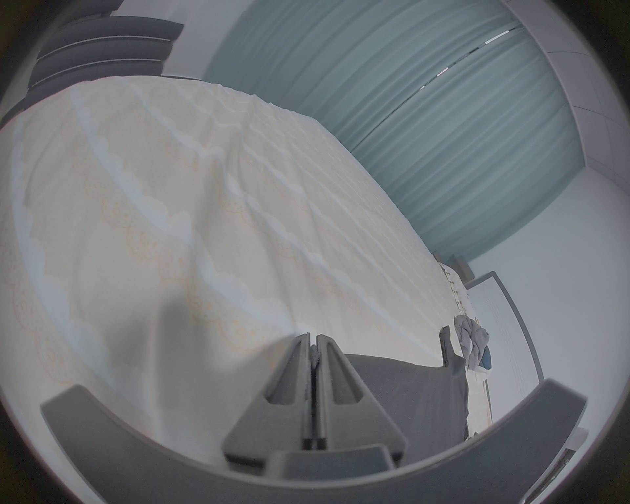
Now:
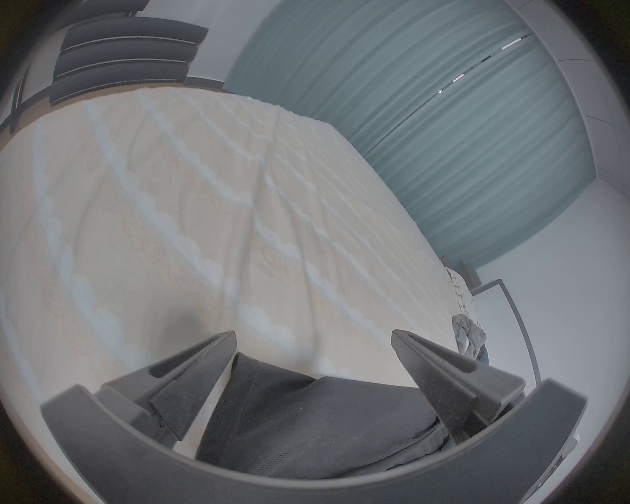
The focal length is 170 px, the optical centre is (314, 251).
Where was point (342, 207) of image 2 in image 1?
[339, 215]
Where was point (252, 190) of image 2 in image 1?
[201, 206]
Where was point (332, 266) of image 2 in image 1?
[336, 313]
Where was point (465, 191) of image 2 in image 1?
[456, 184]
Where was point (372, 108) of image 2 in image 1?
[358, 101]
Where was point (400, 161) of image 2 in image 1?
[389, 156]
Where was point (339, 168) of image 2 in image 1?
[329, 165]
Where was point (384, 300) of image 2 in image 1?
[399, 334]
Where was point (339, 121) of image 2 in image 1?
[323, 115]
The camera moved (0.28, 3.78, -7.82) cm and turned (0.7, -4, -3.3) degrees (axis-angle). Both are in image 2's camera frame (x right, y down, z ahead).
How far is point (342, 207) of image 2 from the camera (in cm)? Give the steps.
Match in image 1: (339, 215)
Lens distortion: small
Corrected for the turn = (339, 215) rotated by (-0.7, 4, 3.3) degrees = (353, 219)
Disparity in y = 219 − 207 = 12 px
Pixels from centre = 219 − 251 = -32 px
Depth = (focal length × move down − pixels from centre × move ahead) ÷ disparity = (170 × 3.78 − (-32) × (-7.82)) ÷ 12 = (642.6 − 250.24) ÷ 12 = 392.36 ÷ 12 = 32.7 cm
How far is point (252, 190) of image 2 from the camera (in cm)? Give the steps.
Match in image 1: (201, 206)
Lens distortion: too large to triangulate
Estimated depth ≈ 18.7 cm
